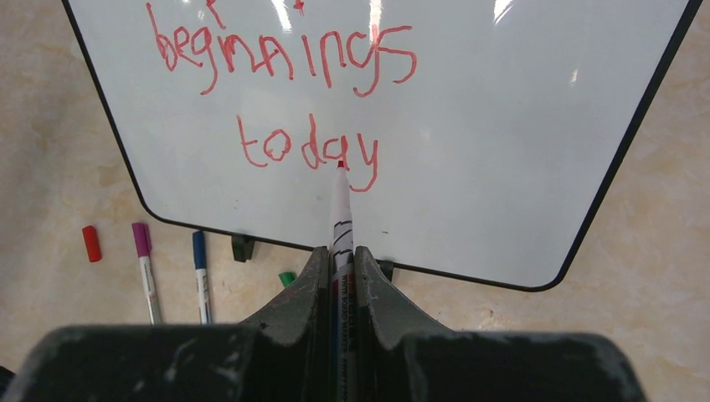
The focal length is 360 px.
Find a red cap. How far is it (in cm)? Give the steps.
Location: (90, 230)
Opposite edges: (88, 226), (96, 261)
Size in the image = √((96 − 88)² + (261 − 226)²) = 36 px
True size ≈ 4.2 cm
Distance = focal length × true size / size in the image = 360 × 4.2 / 36 = 42.0 cm
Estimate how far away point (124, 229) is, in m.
0.421
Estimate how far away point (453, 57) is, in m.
0.231
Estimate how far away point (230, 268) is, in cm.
39.4
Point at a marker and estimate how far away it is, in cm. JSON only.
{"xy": [141, 238], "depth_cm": 40.6}
